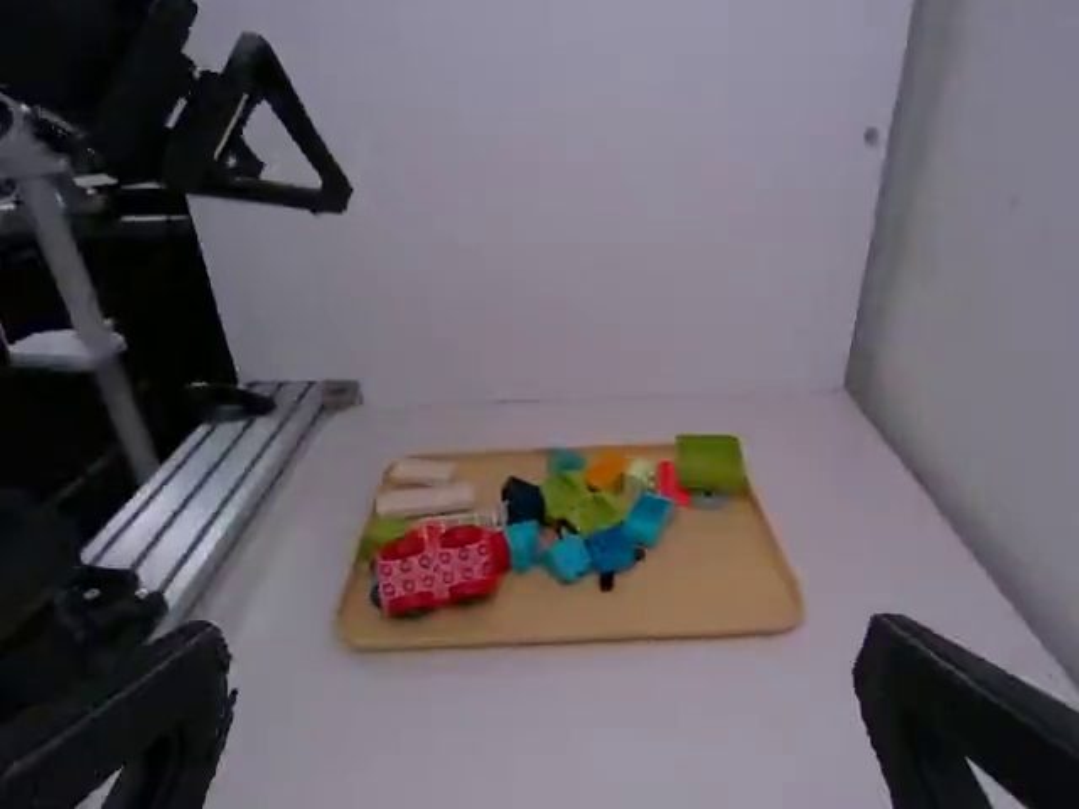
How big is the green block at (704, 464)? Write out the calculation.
True size ≈ 6.4 cm
Endpoints: (676, 464), (744, 464)
Apparent size = 744 - 676 = 68 px
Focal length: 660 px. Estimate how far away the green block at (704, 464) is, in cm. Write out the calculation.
Distance from the camera = focal length × true size / apparent size = 660 × 6.4 / 68 = 62.1 cm
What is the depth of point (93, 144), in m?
0.238
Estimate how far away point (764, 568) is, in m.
0.570
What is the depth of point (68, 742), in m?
0.064
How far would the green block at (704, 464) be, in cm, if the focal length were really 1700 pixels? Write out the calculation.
Distance from the camera = focal length × true size / apparent size = 1700 × 6.4 / 68 = 160.0 cm
